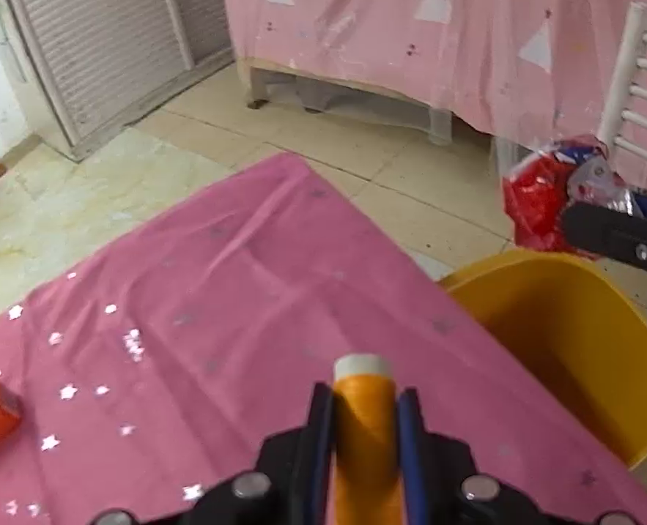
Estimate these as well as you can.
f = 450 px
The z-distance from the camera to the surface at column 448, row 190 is 143.9 cm.
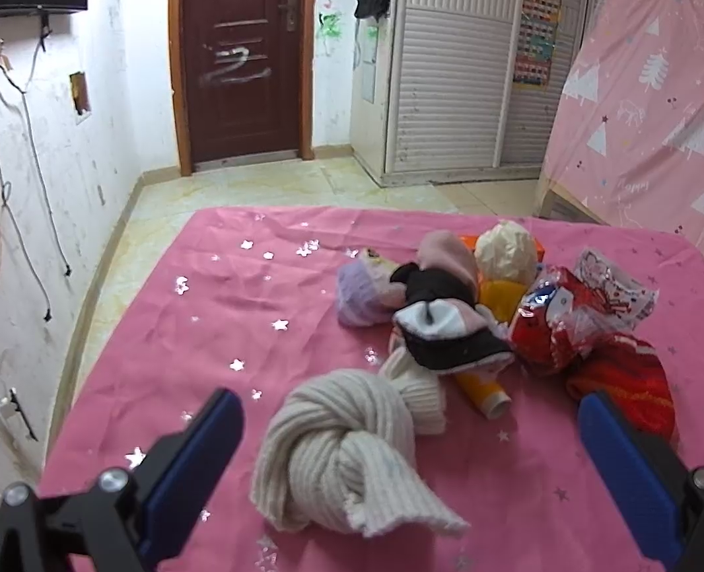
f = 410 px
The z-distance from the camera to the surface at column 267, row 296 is 29.5 cm.
